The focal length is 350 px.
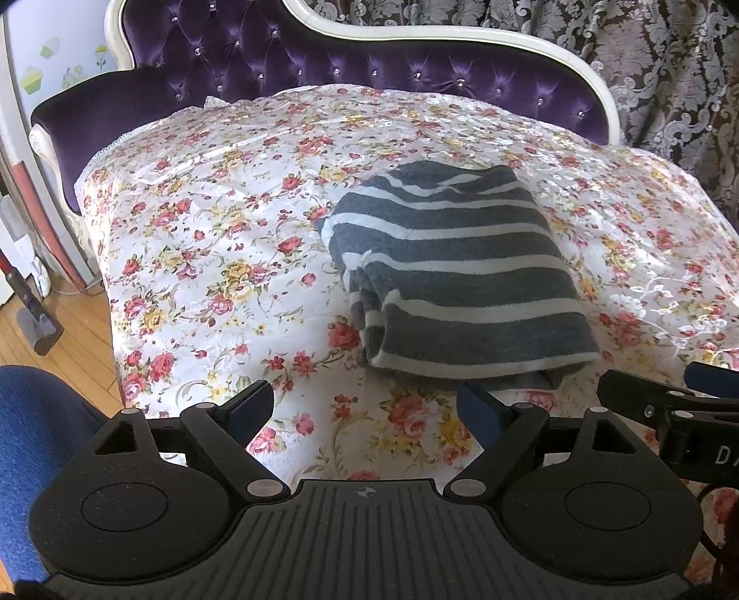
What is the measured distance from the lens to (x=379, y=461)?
0.577ft

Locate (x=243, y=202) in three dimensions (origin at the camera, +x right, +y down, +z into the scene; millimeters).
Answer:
(-136, -118, 356)

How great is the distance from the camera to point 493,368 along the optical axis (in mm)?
177

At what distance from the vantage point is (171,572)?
3.4 centimetres

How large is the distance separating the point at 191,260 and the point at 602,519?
1.141 ft

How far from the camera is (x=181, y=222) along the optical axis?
13.43 inches

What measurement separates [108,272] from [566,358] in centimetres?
41.6

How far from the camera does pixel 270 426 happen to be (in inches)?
7.39

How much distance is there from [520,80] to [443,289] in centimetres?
65.2

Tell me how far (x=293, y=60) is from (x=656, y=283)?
0.823m

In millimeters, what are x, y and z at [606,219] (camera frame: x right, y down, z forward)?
(300, -111, 340)

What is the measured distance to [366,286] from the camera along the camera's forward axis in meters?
0.207

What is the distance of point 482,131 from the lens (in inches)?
19.71

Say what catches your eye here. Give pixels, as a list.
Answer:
- blue sleeve (33,462)

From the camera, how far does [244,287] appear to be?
271 mm

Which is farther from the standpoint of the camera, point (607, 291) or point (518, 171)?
point (518, 171)

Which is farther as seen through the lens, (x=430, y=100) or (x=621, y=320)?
(x=430, y=100)

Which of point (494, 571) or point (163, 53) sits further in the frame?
point (163, 53)
